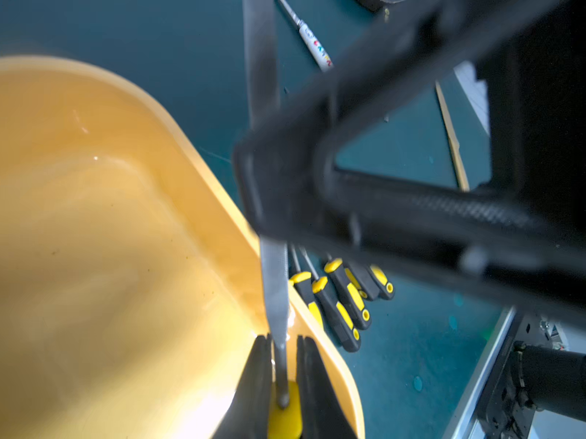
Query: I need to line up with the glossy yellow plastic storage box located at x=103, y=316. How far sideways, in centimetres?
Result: left by 11 centimetres
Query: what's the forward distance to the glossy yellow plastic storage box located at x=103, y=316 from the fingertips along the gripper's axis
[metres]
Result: about 0.04 metres
